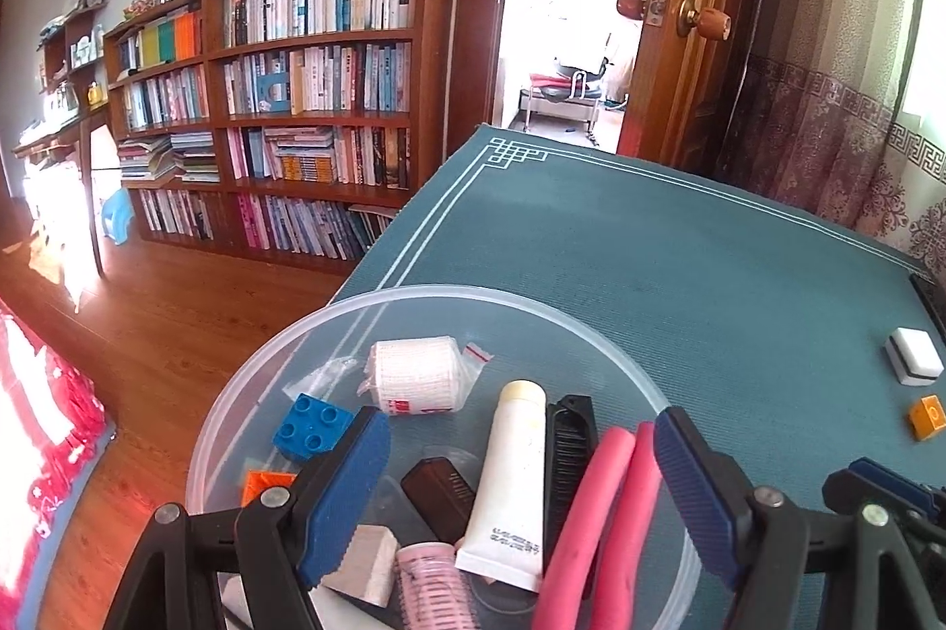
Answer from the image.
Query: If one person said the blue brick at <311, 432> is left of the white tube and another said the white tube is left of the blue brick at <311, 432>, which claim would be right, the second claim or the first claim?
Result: the first claim
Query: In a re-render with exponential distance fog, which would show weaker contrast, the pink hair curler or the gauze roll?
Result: the gauze roll
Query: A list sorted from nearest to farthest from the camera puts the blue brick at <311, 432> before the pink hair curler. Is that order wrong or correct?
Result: wrong
